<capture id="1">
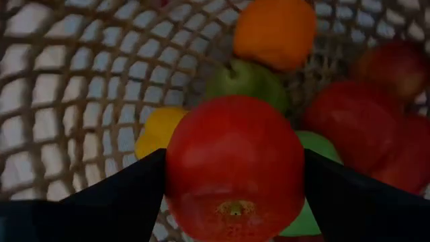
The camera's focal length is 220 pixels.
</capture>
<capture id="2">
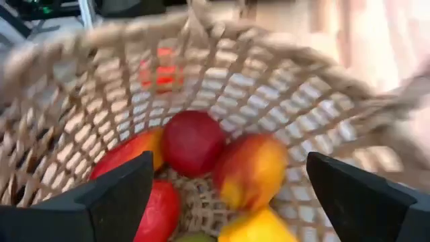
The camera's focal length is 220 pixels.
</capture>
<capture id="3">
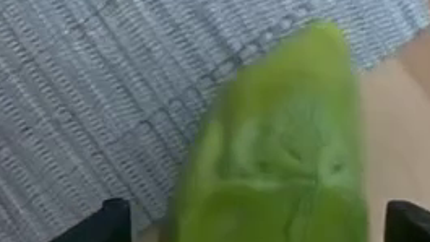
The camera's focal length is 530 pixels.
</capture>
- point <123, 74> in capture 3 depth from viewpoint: 11.6 centimeters.
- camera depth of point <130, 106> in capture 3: 11.6 centimeters.
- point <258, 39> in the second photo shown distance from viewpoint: 12.5 centimeters.
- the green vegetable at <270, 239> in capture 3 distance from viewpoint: 9.4 centimeters.
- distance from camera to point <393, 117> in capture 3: 11.9 centimeters.
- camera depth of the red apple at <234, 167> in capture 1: 9.5 centimeters.
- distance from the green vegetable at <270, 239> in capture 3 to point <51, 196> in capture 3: 5.2 centimeters.
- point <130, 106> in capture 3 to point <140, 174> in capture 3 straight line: 1.5 centimeters.
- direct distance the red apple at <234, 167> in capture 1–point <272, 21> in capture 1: 14.0 centimeters.
